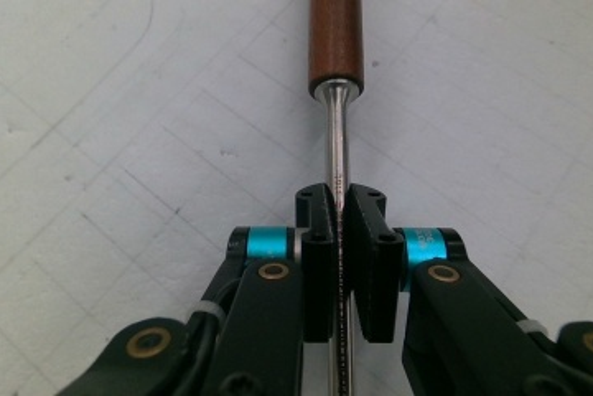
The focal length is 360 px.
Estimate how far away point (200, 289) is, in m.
0.11
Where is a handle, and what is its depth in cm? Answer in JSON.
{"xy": [335, 55], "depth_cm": 9.6}
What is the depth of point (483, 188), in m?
0.12
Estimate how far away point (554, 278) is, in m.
0.11
